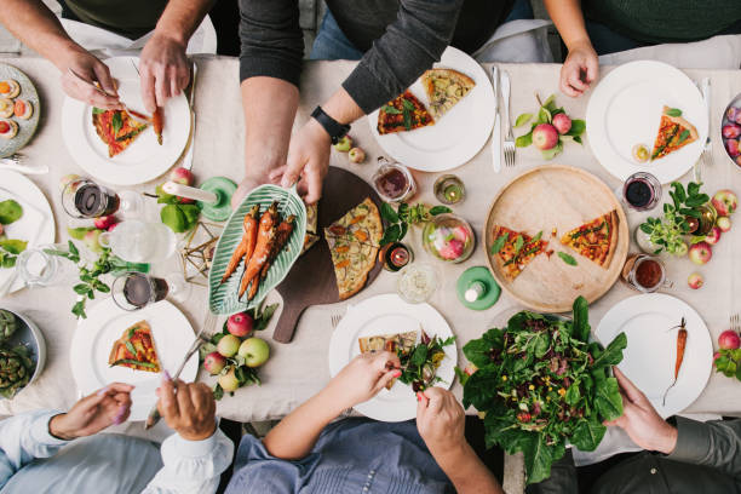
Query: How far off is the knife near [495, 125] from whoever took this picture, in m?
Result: 1.089 m
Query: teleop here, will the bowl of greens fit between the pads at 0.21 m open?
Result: no
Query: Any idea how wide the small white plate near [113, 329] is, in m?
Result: 0.263 m
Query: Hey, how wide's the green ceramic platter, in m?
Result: 0.145 m
